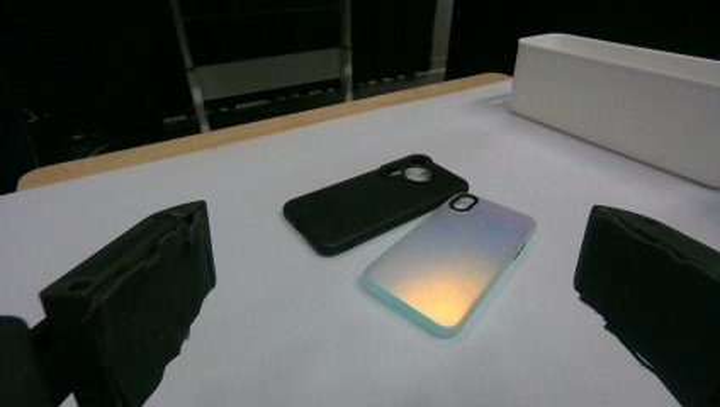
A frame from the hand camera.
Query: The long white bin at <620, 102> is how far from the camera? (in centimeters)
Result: ~39.4 cm.
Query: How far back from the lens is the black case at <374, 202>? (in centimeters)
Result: ~31.8 cm.
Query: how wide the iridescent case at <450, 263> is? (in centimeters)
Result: ~7.2 cm.
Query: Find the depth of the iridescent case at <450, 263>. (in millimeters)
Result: ~261 mm.
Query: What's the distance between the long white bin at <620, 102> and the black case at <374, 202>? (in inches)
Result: ~11.8 in.
